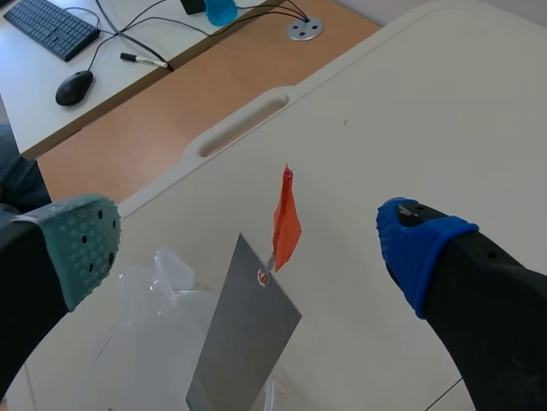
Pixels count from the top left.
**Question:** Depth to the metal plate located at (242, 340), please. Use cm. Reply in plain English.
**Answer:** The camera sees the metal plate located at (242, 340) at a depth of 16.1 cm.

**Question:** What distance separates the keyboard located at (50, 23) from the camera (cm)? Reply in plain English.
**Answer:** The camera is separated from the keyboard located at (50, 23) by 95.6 cm.

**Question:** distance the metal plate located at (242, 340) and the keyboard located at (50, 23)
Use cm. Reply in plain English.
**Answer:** The metal plate located at (242, 340) and the keyboard located at (50, 23) are 111.4 cm apart.

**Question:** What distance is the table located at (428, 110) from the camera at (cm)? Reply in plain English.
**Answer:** The table located at (428, 110) sits 31.7 cm from the camera.

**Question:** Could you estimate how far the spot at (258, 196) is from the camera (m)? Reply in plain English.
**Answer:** The spot at (258, 196) appears at a camera distance of 0.311 m.

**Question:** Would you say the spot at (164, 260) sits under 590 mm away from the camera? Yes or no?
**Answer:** yes

